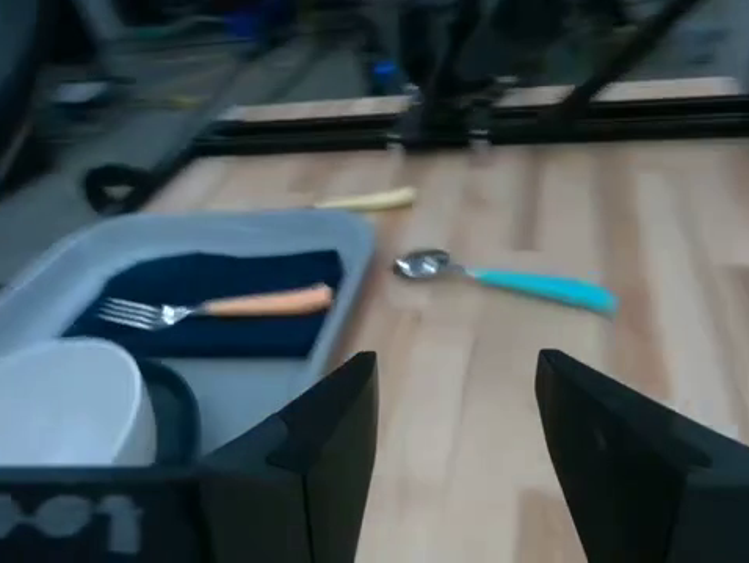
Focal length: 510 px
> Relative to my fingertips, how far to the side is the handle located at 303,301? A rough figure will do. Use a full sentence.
For the fingers to line up with the handle located at 303,301, the hand should shift 10 centimetres left.
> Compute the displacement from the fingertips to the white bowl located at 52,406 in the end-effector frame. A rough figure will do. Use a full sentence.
The hand-frame displacement from the fingertips to the white bowl is 23 centimetres left, 12 centimetres down and 17 centimetres forward.
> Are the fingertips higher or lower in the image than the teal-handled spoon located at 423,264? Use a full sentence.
The fingertips are lower in the image.
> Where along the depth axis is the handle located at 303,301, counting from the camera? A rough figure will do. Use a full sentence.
The distance between the lens and the handle located at 303,301 is 42 centimetres.
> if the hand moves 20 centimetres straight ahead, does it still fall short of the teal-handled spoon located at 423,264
Yes.
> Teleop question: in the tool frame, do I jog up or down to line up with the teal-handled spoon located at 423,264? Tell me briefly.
You'd move down.
